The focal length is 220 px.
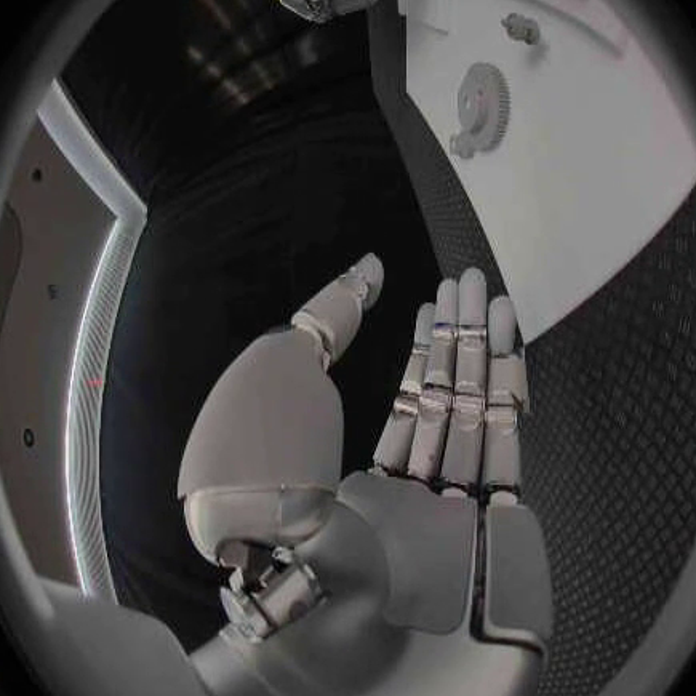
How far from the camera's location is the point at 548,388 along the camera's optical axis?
123mm

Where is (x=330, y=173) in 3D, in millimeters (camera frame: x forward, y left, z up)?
(867, 86, 625)

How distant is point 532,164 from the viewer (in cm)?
9.3

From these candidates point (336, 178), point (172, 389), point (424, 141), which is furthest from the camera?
point (336, 178)

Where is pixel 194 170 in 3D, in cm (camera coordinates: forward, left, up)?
(108.5, 104.2, 94.4)

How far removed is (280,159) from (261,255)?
53.8 cm

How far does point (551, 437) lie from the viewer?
0.390ft

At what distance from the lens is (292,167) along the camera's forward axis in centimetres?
93.4

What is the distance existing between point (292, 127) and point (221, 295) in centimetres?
94.0

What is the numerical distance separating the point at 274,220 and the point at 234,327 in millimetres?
410

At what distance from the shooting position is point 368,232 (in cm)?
69.2

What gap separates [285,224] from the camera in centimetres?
82.1

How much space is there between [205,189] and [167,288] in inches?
21.89

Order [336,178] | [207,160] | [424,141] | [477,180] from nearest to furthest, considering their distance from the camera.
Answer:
[477,180] → [424,141] → [336,178] → [207,160]

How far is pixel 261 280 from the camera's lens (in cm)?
74.9

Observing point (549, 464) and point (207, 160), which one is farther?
point (207, 160)

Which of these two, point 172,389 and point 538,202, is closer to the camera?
point 538,202

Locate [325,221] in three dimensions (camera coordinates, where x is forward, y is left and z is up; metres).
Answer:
(0.778, 0.088, 0.382)

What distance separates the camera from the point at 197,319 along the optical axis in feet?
2.46

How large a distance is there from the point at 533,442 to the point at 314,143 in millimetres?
1296

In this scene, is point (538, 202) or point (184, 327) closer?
point (538, 202)

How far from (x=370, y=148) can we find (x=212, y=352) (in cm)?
95.6

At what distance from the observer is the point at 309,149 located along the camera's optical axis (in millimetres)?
955
